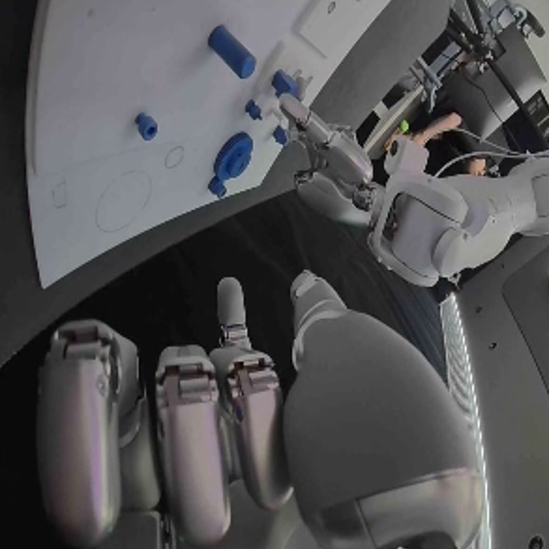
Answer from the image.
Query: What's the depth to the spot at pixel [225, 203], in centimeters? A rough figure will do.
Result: 43 centimeters or so.
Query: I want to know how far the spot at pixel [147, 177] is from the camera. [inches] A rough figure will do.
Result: Roughly 9 inches from the viewpoint.
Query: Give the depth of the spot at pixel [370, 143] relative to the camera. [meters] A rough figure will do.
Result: Somewhere near 1.63 meters.
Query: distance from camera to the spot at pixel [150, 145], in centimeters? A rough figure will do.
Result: Somewhere near 20 centimeters.
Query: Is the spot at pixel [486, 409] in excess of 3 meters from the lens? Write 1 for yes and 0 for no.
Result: 0
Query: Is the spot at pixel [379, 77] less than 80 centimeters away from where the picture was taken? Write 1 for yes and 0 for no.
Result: 1
